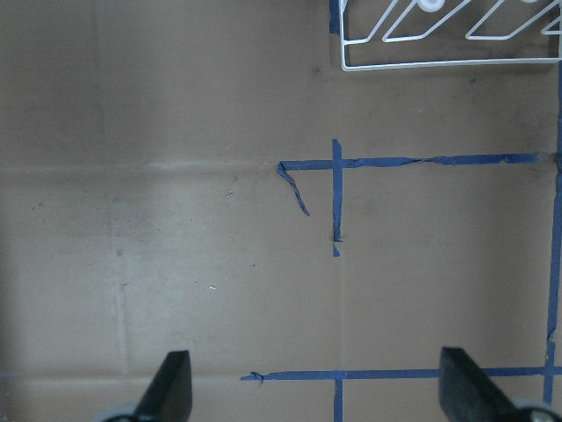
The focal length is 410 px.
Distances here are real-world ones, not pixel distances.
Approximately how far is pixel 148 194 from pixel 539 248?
17.09 inches

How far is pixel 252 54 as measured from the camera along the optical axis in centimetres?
43.1

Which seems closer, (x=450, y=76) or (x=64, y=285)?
(x=450, y=76)

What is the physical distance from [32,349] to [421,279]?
1.499 feet

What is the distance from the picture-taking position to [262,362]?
471 millimetres

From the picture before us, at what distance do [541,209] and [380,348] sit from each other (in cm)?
23.3

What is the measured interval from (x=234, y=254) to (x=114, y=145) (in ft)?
0.58

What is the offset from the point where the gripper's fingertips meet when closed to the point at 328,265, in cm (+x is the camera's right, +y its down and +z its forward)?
(4.0, 0.4, 29.6)

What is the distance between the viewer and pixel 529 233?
1.464 feet

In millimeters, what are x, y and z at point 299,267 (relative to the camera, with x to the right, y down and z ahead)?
(18, 63, 457)

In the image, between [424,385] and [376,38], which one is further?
[424,385]

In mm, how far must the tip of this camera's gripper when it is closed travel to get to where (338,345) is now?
325

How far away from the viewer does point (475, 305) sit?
1.500 ft

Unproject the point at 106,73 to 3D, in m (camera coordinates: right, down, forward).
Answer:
(-0.188, -0.147, 0.436)

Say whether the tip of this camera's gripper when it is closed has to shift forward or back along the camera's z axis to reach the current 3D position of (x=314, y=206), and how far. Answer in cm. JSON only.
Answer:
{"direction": "forward", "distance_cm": 28.8}

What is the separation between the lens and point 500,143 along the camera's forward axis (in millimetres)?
436

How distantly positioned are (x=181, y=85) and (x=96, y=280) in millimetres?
238

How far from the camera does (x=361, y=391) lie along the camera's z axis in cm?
47.2

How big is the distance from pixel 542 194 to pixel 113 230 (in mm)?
472

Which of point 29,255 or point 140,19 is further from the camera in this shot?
point 29,255

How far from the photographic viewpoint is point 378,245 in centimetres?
45.2

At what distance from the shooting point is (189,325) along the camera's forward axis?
0.47m

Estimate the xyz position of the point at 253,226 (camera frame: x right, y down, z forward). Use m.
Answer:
(-0.033, 0.017, 0.452)

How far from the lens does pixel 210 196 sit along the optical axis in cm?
44.9

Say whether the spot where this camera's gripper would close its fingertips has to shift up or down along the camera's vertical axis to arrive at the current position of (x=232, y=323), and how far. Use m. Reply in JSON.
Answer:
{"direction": "down", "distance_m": 0.071}
